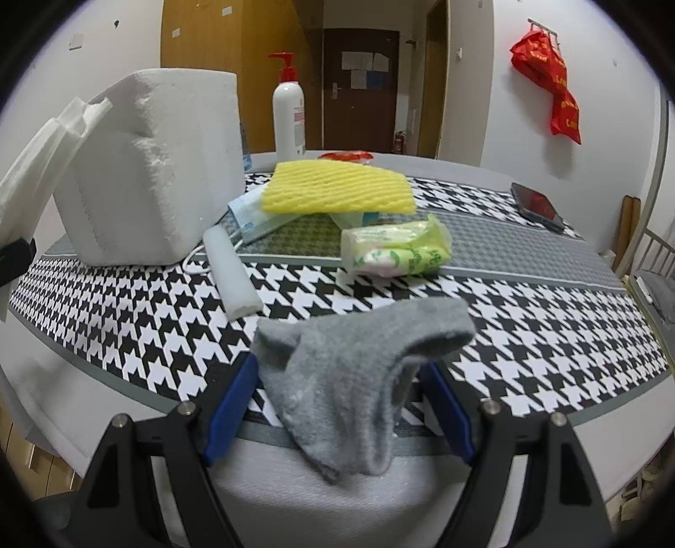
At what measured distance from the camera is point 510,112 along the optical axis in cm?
84.0

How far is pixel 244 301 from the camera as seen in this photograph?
0.147m

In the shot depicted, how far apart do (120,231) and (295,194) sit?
0.515 ft

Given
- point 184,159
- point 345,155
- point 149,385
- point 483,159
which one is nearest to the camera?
point 149,385

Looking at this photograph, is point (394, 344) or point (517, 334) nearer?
point (394, 344)

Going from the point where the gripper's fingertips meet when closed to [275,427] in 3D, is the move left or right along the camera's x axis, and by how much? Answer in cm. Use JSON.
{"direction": "left", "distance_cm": 2.8}

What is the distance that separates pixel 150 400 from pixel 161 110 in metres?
0.187

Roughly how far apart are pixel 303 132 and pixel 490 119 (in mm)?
1125

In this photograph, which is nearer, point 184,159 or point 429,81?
point 184,159

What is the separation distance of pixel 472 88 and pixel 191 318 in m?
1.650

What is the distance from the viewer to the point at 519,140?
920 millimetres

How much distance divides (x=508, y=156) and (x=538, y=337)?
134.7 centimetres

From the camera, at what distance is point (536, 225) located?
263mm

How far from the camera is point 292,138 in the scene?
0.331 metres

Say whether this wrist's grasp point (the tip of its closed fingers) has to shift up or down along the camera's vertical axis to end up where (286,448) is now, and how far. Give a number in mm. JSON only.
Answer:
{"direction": "down", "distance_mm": 31}

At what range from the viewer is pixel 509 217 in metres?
0.272

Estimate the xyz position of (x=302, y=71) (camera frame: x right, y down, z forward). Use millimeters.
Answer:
(-359, -2169, 1908)

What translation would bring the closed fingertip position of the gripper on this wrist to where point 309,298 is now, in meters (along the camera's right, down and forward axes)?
(-0.019, -0.029, 0.031)

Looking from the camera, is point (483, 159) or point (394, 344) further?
point (483, 159)

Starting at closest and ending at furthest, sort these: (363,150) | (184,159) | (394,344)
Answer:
(394,344)
(184,159)
(363,150)

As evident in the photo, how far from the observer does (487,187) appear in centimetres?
35.9

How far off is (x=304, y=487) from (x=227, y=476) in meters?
0.033

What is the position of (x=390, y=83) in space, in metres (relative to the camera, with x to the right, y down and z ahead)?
(0.714, -2.821, 2.702)

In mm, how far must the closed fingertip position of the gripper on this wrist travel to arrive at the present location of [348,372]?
59

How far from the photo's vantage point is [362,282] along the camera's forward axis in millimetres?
172

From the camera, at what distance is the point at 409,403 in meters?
0.108

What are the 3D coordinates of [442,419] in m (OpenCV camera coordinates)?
(0.040, 0.051, 0.084)
